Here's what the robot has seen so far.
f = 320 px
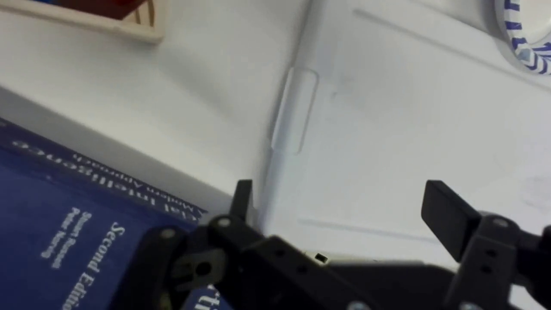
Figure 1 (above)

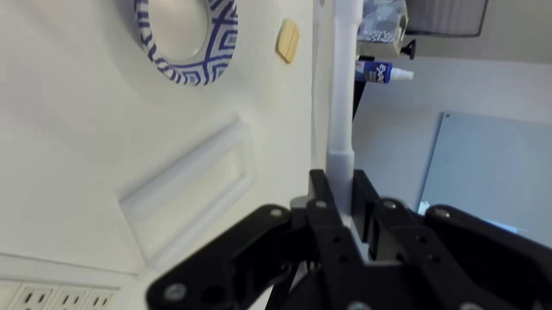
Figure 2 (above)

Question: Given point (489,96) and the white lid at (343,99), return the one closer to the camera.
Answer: the white lid at (343,99)

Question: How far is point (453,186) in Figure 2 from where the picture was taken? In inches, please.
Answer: ~115 inches

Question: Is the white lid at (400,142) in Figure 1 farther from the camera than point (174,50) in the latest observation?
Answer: no

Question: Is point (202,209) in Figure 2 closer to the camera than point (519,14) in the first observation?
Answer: no

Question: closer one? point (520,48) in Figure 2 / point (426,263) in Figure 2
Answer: point (426,263) in Figure 2

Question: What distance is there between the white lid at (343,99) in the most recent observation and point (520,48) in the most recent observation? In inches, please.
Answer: ~141 inches

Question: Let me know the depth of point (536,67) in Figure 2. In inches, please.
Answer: ~117 inches

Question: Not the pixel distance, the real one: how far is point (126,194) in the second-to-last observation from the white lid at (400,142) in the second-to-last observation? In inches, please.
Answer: ~9 inches

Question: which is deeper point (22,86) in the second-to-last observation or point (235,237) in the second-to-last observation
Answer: point (22,86) in the second-to-last observation

